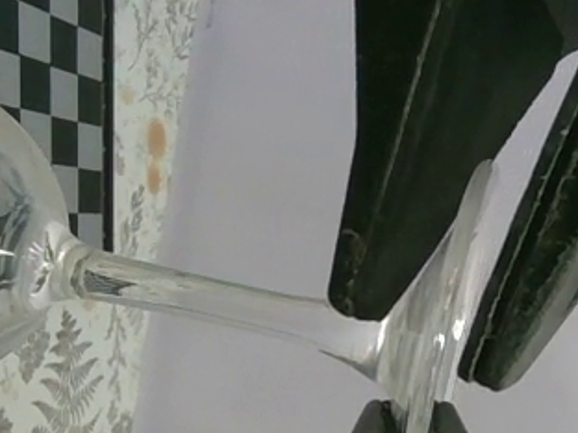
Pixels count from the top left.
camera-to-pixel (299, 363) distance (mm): 782
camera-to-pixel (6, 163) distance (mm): 159
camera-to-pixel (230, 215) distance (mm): 854
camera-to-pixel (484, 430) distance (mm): 710
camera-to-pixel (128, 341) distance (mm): 782
